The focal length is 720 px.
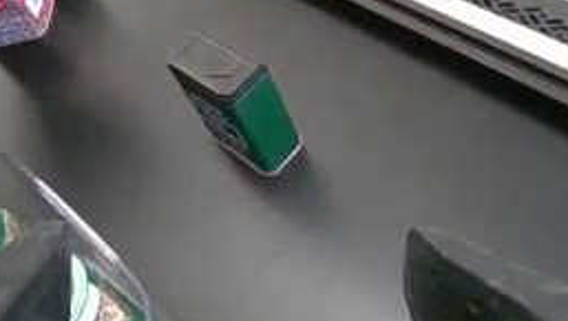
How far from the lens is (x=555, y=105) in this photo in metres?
0.42

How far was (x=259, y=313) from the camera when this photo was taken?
41.3cm

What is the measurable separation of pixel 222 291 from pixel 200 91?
0.12 metres

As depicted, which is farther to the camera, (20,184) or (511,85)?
(511,85)

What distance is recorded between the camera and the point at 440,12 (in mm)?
453

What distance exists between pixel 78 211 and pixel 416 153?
22.5 cm

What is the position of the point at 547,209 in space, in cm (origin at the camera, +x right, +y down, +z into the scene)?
(13.5, 2.5, 40.1)

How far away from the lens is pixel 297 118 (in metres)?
0.47

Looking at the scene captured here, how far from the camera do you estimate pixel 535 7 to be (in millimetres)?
697

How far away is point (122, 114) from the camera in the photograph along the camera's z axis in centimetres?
51.6

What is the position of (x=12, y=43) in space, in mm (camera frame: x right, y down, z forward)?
(-233, -100, 585)

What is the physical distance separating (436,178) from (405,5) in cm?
11.8

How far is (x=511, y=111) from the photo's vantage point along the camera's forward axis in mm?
435

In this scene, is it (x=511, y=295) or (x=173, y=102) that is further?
(x=173, y=102)

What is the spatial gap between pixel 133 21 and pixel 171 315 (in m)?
0.25

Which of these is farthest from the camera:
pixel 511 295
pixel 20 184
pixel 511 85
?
pixel 511 85

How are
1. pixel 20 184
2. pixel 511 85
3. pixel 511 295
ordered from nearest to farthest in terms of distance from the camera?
pixel 511 295, pixel 20 184, pixel 511 85

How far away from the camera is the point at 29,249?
0.09m

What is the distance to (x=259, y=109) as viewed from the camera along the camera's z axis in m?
0.39

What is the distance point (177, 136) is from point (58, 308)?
0.40 meters

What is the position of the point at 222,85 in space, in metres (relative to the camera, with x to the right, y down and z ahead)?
(-0.034, -0.039, 0.376)

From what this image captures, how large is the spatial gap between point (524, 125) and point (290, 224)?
0.14 metres
